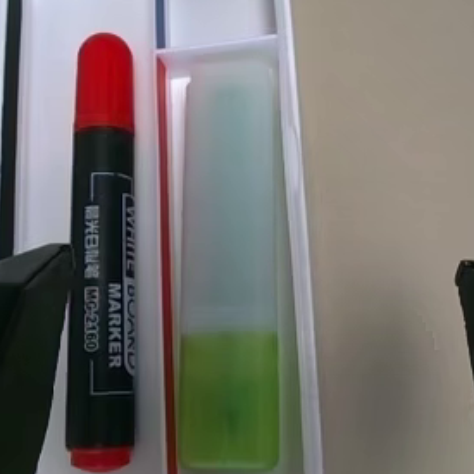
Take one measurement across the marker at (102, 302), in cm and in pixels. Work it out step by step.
Physical size ≈ 12.3 cm
Opposite edges: (99, 471), (109, 35)
Apparent size = sqrt((109 - 99)^2 + (471 - 35)^2) = 436 px
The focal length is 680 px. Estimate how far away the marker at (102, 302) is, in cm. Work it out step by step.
Depth = focal length * physical size / apparent size = 680 * 12.3 / 436 = 19.2 cm
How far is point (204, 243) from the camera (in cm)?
18.7
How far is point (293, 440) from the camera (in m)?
0.175
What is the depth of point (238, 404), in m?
0.170
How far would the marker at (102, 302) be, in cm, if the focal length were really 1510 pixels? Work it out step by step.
Depth = focal length * physical size / apparent size = 1510 * 12.3 / 436 = 42.6 cm
